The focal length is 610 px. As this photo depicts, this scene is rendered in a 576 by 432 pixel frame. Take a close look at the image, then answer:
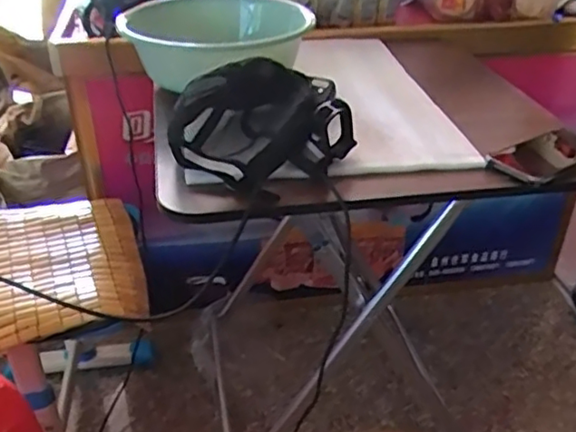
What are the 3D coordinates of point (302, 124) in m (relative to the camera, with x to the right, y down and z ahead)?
(0.017, -0.109, 0.737)

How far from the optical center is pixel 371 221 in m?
1.457

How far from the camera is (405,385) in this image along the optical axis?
4.584 ft

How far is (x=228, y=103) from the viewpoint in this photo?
0.811m

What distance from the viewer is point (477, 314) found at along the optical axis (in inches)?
62.92

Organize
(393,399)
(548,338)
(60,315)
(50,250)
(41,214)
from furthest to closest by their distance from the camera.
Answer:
1. (548,338)
2. (393,399)
3. (41,214)
4. (50,250)
5. (60,315)

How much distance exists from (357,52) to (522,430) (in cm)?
84.0

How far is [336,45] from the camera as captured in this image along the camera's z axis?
114.4 cm

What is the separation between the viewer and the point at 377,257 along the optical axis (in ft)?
5.015

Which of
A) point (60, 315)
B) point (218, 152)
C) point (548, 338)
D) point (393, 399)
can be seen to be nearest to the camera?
point (218, 152)

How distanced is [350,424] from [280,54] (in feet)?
2.528

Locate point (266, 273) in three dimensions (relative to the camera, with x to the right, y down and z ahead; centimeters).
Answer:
(-5.3, 14.0, 149.5)

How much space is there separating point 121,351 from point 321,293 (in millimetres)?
509

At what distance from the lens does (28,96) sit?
1.902m

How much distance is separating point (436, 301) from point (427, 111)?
0.814m

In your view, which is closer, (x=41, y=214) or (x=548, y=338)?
(x=41, y=214)

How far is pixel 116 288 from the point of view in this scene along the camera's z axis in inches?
40.37

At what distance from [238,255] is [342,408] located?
1.370 feet

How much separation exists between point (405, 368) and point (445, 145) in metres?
0.768

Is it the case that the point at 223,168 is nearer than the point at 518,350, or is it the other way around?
the point at 223,168

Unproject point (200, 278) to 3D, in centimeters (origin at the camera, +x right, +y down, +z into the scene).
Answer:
(-20.4, 14.6, 144.3)

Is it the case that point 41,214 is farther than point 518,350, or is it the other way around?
point 518,350

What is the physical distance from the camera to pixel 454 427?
1.304 metres
